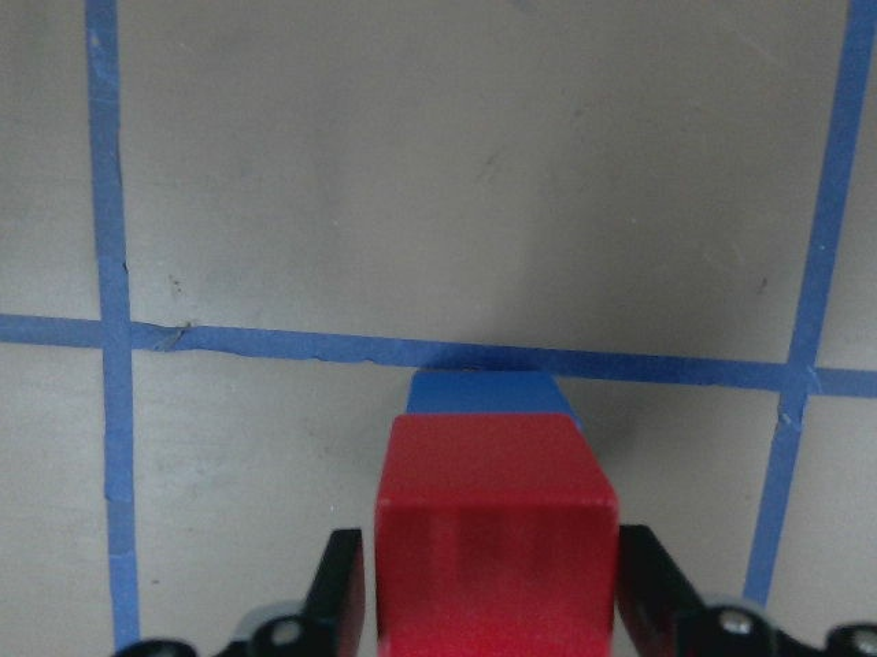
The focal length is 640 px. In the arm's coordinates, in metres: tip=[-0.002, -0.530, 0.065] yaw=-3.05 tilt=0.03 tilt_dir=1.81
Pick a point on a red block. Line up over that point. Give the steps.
Red block: at (493, 549)
Where the gripper would land: (488, 557)
Error right in the image ≈ 0.000 m
Error up in the image ≈ 0.017 m
Image right, in the arm's axes = (cos(yaw), sin(yaw)) = (cos(-3.05), sin(-3.05)) = (-0.996, -0.091)
Image up, in the arm's axes = (-sin(yaw), cos(yaw)) = (0.091, -0.996)
Move = error right * image right + error up * image up = 0.000 * (-0.996, -0.091) + 0.017 * (0.091, -0.996) = (0.002, -0.017) m
Goal = tip + move = (-0.002, -0.530) + (0.002, -0.017) = (0.000, -0.547) m
Length of the move = sqrt(0.002^2 + (-0.017)^2) = 0.017 m
Already lined up (within 0.02 m)? 0.017 < 0.02, so yes
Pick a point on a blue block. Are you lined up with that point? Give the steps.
Blue block: at (487, 392)
Where the gripper would land: (488, 557)
Error right in the image ≈ 0.003 m
Error up in the image ≈ 0.033 m
Image right, in the arm's axes = (cos(yaw), sin(yaw)) = (cos(-3.05), sin(-3.05)) = (-0.996, -0.091)
Image up, in the arm's axes = (-sin(yaw), cos(yaw)) = (0.091, -0.996)
Move = error right * image right + error up * image up = 0.003 * (-0.996, -0.091) + 0.033 * (0.091, -0.996) = (0.000, -0.033) m
Goal = tip + move = (-0.002, -0.530) + (0.000, -0.033) = (-0.002, -0.563) m
Length of the move = sqrt(0.000^2 + (-0.033)^2) = 0.033 m
Lined up (within 0.02 m)? 0.033 >= 0.02, so no
